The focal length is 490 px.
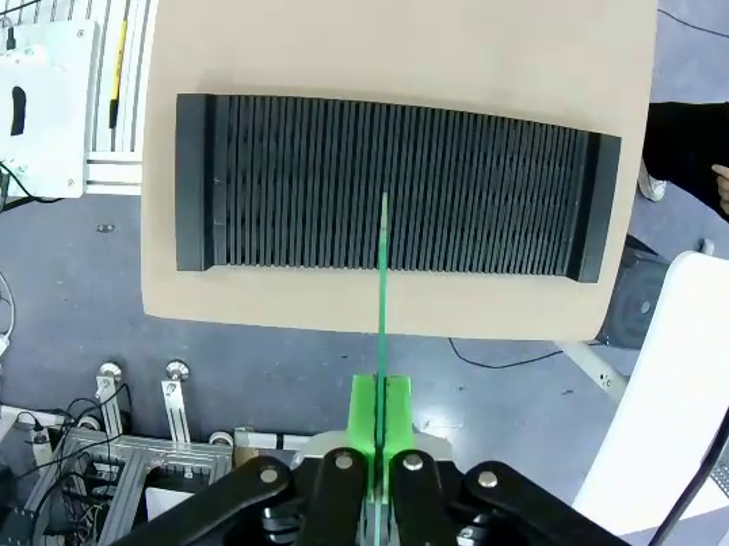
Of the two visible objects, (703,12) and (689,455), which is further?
(703,12)

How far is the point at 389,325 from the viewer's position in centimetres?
57.3

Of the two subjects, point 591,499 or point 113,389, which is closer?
point 591,499

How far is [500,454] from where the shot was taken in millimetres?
1859

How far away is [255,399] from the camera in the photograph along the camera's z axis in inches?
62.10

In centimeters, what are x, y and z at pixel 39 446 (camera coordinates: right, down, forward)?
(-114.8, 61.2, 137.0)

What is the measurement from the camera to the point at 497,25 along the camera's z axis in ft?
1.58

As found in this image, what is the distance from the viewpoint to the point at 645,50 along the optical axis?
508 mm

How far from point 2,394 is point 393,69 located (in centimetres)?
181.9

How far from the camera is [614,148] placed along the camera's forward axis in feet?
1.63

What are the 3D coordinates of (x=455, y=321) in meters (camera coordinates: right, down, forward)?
(0.111, 0.060, 0.584)

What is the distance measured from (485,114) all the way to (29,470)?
2.08 m

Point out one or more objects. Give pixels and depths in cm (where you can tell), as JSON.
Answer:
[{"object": "thin green circuit board", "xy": [382, 287]}, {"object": "tan table", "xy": [412, 16], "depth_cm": 46.8}, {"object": "black slotted rack", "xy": [277, 179], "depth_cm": 48.5}]

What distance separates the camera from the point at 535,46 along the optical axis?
49.4 cm

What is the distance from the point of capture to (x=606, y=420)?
1899 millimetres

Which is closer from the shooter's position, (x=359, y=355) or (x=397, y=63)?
(x=397, y=63)

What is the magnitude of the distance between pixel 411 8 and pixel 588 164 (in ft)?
0.88

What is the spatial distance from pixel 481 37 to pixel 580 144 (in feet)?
0.55
